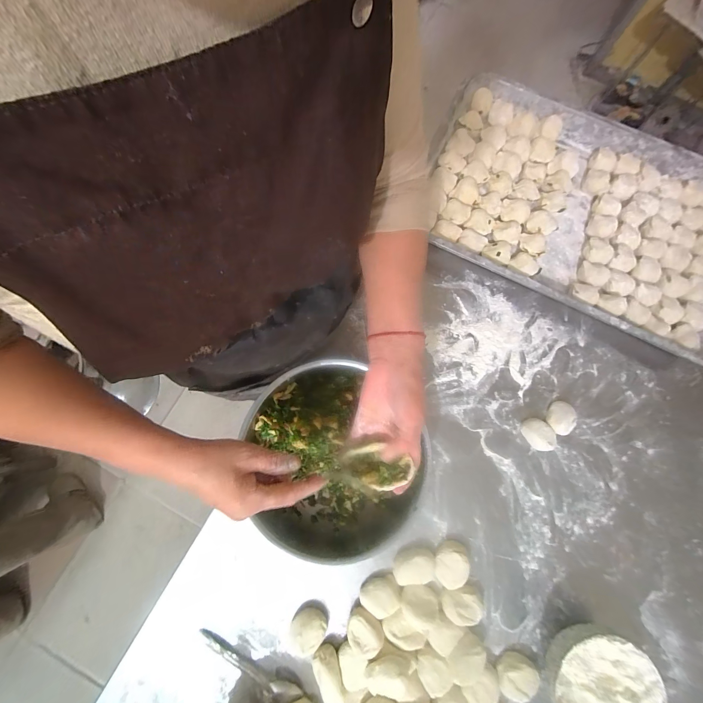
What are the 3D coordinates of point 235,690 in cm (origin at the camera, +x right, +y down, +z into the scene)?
(-16.1, 47.2, 41.5)

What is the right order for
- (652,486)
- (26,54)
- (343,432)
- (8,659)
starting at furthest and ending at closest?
1. (8,659)
2. (652,486)
3. (343,432)
4. (26,54)

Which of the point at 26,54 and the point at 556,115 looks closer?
the point at 26,54

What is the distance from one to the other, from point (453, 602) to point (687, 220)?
765 millimetres

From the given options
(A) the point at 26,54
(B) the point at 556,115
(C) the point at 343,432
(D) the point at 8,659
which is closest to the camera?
(A) the point at 26,54

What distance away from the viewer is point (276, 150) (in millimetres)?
160

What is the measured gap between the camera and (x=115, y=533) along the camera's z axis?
1.11 m

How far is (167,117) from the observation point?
0.409 feet

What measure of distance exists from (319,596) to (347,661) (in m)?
0.08

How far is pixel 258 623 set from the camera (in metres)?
0.43

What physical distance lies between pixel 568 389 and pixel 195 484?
55.7cm

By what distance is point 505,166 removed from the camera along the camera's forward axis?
55.2 centimetres

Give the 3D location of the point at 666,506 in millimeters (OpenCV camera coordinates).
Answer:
(501, 247, 475)

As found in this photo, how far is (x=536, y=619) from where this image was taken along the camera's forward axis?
17.30 inches

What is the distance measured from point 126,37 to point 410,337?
273 millimetres

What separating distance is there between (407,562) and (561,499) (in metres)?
0.26

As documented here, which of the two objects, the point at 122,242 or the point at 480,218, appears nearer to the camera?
the point at 122,242

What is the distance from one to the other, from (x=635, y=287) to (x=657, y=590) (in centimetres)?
47.1

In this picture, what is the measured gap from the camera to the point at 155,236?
0.16 meters

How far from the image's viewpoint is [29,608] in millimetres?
1025

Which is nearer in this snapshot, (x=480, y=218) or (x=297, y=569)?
(x=297, y=569)

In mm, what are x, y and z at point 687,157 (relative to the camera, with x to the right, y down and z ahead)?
(634, -366, 561)

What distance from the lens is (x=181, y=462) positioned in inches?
10.33
